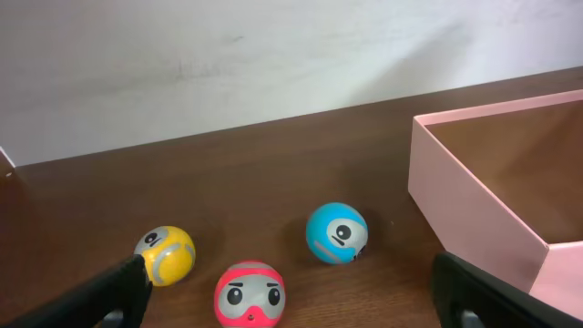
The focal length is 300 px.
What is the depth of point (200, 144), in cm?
57.5
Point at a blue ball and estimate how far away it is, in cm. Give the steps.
Location: (337, 229)
Edges: (314, 211), (358, 255)
Apparent size = sqrt((358 - 314)**2 + (255 - 211)**2) = 62 px
Actual size ~ 5.6 cm
Distance from the camera = focal length * actual size / apparent size = 300 * 5.6 / 62 = 27.1 cm
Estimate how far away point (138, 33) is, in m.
0.51
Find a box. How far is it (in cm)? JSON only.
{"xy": [496, 167], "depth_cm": 35.6}
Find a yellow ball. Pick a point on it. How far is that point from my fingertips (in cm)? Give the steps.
Where the fingertips would meet: at (289, 269), depth ~ 9.5 cm
Yellow ball: at (165, 246), depth ~ 27.7 cm
Ahead = object depth - fingertip depth = 27.7 - 9.5 = 18.2 cm
Right of the fingertips ~ -11.9 cm
Down from the fingertips ~ 4.3 cm
Distance = sqrt(ahead**2 + right**2 + down**2) = sqrt(18.2**2 + (-11.9)**2 + 4.3**2) = 22.2 cm
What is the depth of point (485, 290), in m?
0.07
